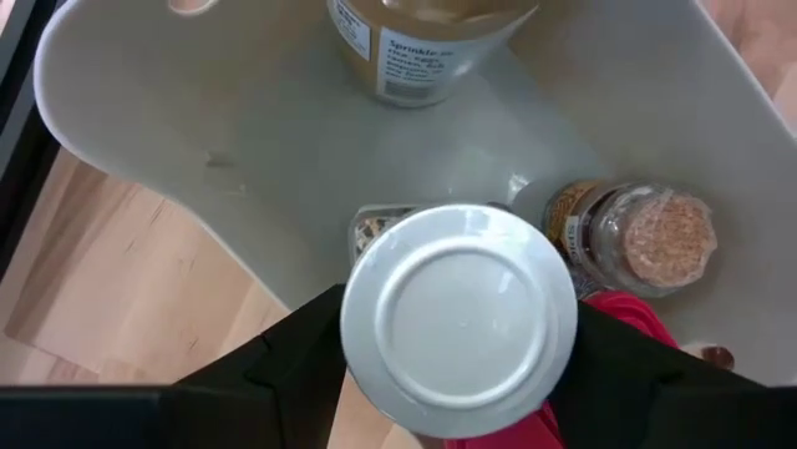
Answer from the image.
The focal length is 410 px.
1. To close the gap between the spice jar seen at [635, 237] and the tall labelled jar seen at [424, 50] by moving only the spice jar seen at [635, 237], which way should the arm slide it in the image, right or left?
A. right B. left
B. left
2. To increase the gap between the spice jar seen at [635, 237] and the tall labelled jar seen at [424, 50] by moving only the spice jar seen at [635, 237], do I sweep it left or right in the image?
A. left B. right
B. right
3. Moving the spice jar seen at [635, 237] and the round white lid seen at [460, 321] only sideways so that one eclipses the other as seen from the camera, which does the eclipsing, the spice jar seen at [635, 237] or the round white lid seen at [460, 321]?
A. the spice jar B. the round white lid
B. the round white lid
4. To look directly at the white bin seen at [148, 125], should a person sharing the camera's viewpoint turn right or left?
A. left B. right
A. left
